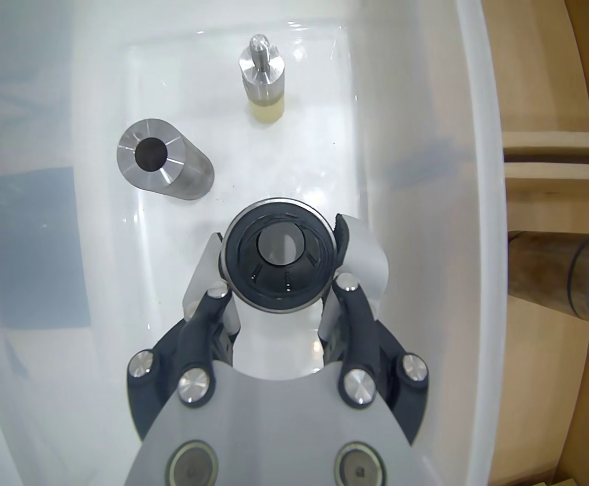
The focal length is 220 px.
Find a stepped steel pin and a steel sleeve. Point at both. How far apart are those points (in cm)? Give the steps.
Stepped steel pin: at (262, 77), depth: about 11.6 cm
Steel sleeve: at (165, 161), depth: about 11.9 cm
Difference in the image plane: about 6.9 cm
Depth difference = 11.9 - 11.6 = 0.3 cm
Straight-line distance = sqrt(difference in the image plane^2 + depth difference^2) = sqrt(6.9^2 + 0.3^2) = 6.9 cm
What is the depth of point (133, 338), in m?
0.168
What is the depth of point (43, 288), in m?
0.166
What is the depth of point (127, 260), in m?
0.166
